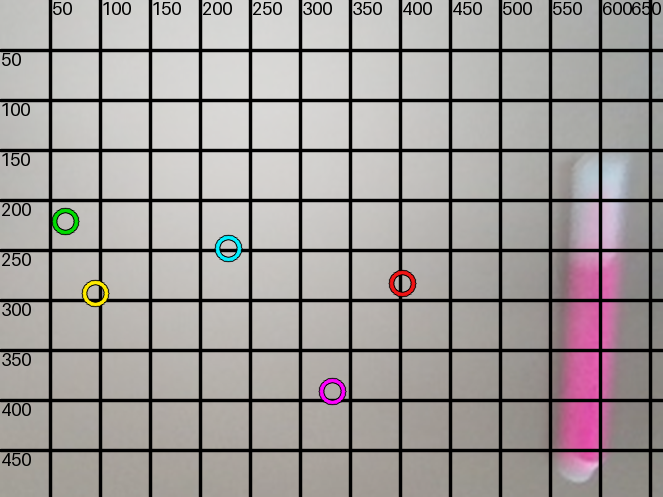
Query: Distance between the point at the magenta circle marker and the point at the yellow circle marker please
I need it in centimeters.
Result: 9.7
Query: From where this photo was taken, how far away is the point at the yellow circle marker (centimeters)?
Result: 34.1
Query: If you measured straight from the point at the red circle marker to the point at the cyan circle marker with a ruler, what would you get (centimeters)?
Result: 6.3
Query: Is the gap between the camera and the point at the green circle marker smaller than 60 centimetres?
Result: yes
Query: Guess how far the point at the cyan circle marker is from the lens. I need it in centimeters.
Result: 33.6
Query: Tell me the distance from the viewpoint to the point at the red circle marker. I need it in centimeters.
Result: 34.5
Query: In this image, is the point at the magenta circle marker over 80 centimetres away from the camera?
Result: no
